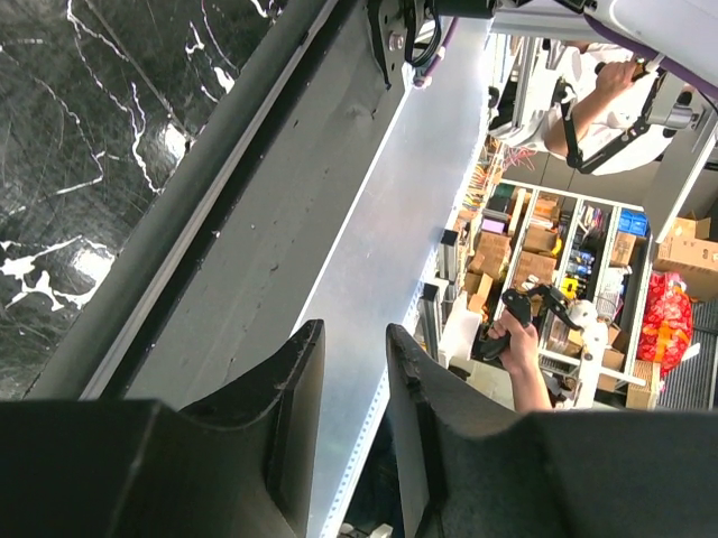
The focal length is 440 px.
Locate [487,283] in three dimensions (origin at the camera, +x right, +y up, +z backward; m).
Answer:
(1.189, -0.093, -4.104)

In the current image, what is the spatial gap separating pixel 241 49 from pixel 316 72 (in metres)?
0.071

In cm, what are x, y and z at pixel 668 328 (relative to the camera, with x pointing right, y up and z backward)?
(252.2, -45.9, -355.0)

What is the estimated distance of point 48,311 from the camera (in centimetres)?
15.2

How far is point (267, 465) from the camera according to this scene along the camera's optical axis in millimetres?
58

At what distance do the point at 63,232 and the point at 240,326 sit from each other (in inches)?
4.88

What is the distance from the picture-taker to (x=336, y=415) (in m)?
0.483

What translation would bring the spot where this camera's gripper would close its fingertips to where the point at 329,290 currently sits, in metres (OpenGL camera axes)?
(-0.025, 0.004, -0.221)

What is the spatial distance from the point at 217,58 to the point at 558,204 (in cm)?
445.8

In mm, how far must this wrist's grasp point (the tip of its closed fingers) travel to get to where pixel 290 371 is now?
55

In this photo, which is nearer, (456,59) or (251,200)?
(251,200)

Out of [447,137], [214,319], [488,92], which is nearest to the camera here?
[214,319]

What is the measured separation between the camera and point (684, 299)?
361.6 centimetres

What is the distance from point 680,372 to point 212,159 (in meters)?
4.350

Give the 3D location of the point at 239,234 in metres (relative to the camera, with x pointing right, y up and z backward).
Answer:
(-0.066, 0.021, -0.238)

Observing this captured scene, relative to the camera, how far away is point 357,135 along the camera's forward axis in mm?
339

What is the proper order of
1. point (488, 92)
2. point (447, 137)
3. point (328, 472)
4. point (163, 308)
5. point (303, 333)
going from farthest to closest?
1. point (488, 92)
2. point (447, 137)
3. point (328, 472)
4. point (163, 308)
5. point (303, 333)

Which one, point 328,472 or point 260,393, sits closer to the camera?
point 260,393

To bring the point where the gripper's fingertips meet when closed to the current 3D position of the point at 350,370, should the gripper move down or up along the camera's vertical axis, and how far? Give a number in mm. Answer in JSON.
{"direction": "down", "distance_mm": 90}

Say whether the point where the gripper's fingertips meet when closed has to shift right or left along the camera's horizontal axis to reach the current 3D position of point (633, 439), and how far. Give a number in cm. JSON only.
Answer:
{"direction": "right", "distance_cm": 2.2}

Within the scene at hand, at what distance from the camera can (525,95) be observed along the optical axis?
4.324 ft

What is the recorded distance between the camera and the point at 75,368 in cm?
16.9

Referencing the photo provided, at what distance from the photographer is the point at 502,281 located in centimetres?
415.4

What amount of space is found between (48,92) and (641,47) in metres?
0.388

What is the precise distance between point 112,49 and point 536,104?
145.3 centimetres

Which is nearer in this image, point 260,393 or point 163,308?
point 260,393

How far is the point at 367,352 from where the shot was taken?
0.535 meters
